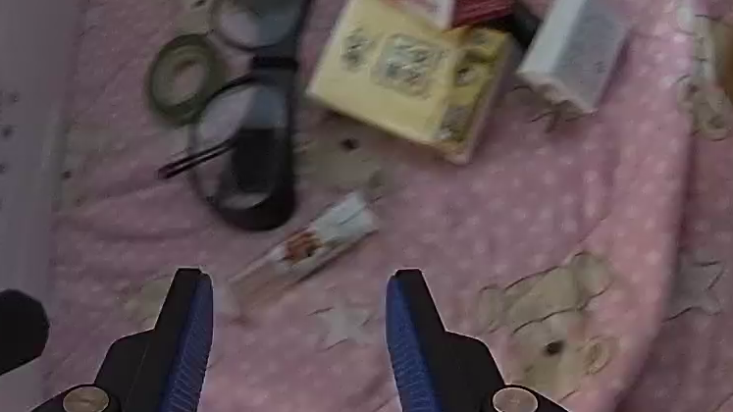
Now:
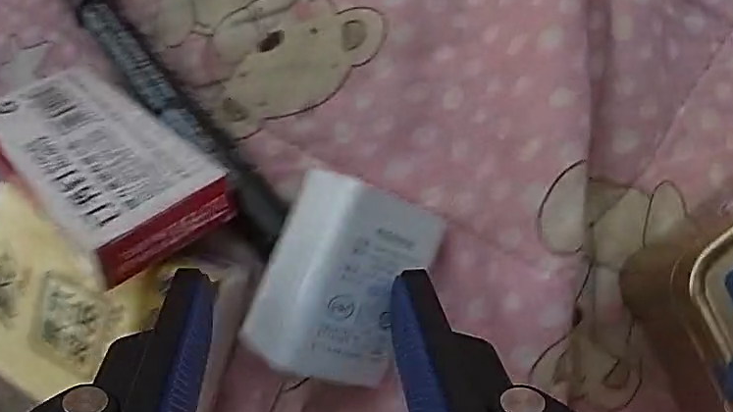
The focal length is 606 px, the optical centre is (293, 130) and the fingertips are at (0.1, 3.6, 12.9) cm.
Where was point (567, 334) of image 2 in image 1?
[688, 97]
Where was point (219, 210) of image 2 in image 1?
[504, 7]
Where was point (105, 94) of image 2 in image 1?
out of view
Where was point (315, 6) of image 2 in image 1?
out of view
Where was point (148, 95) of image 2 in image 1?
out of view
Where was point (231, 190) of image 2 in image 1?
out of view
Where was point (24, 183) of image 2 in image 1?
out of view
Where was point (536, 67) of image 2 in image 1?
out of view
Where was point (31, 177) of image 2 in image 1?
out of view
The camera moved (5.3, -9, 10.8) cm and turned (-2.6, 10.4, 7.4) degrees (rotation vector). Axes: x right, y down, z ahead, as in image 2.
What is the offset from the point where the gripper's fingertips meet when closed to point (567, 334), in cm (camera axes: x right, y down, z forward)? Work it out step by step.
Match in image 1: (688, 97)
Lens distortion: too large to triangulate
Depth by eye ≈ 11.1 cm
Right of the camera ≈ 5.7 cm
Down from the camera ≈ 4.2 cm
Offset = (right, down, depth) − fingertips = (5.7, 4.2, 11.1) − (0.1, 3.6, 12.9) = (5.6, 0.6, -1.8) cm
Between the fingers? no
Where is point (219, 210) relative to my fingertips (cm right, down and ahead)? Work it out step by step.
Match in image 1: (504, 7)
Lens distortion: small
Corrected for the turn = (504, 7) rotated by (2.6, -10.4, -7.4) degrees = (370, -35)
Parallax in y = -35 − 210 = -245 px
Pixels from centre = -35 − 130 = -165 px
Depth = (focal length × move down − pixels from centre × move ahead) ÷ parallax = (606 × (-9) − (-165) × 10.8) ÷ (-245) = (-5454 − (-1782)) ÷ (-245) = -3672 ÷ (-245) = 15.0 cm
Right of the camera = (x − centre x) × depth ÷ focal length = (219 − 293) × 15.0 ÷ 606 = -1.8 cm
Down from the camera = (y − centre y) × depth ÷ focal length = (210 − 130) × 15.0 ÷ 606 = 2.0 cm
Offset = (right, down, depth) − fingertips = (-1.8, 2.0, 15.0) − (0.1, 3.6, 12.9) = (-1.9, -1.6, 2.1) cm
Between the fingers? no
